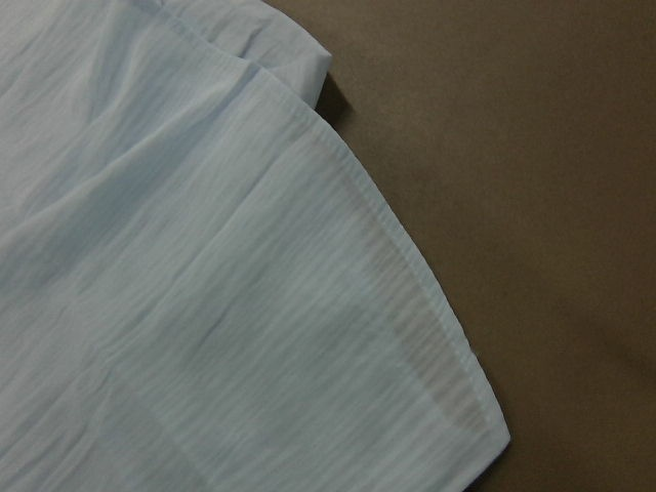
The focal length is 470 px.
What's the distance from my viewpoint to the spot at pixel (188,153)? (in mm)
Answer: 253 millimeters
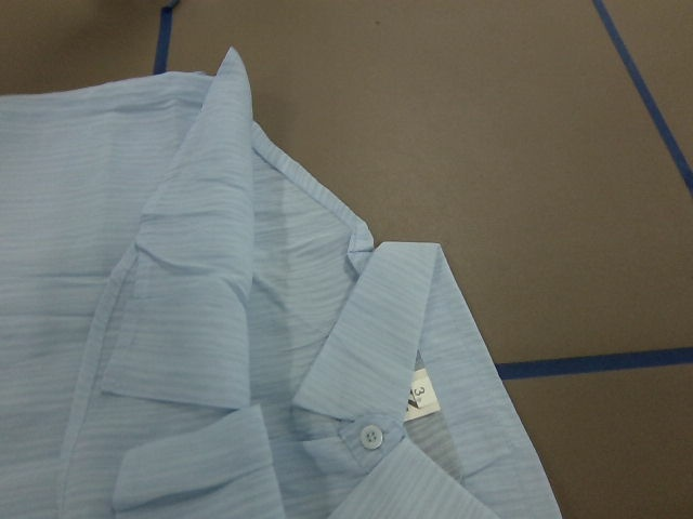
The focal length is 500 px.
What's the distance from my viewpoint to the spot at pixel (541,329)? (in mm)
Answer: 309 millimeters
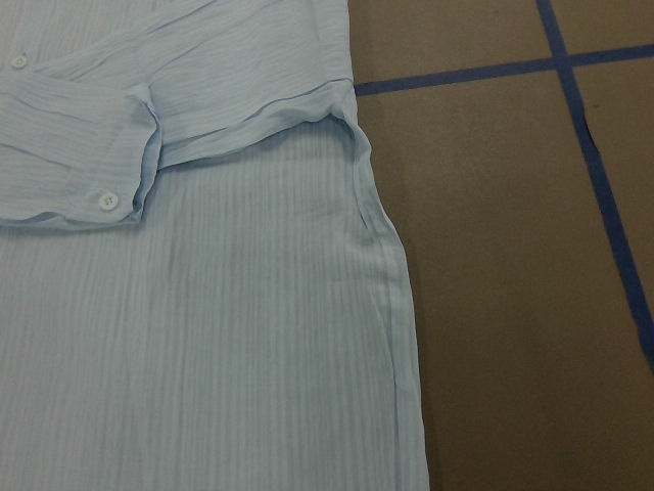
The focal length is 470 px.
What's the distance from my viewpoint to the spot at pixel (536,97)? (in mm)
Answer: 310 millimeters
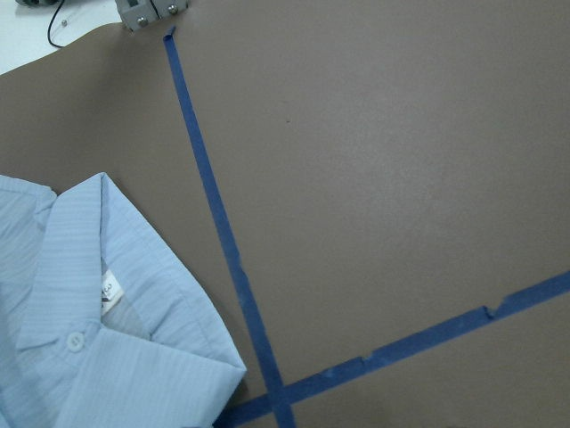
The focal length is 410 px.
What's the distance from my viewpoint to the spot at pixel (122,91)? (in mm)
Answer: 383 millimeters
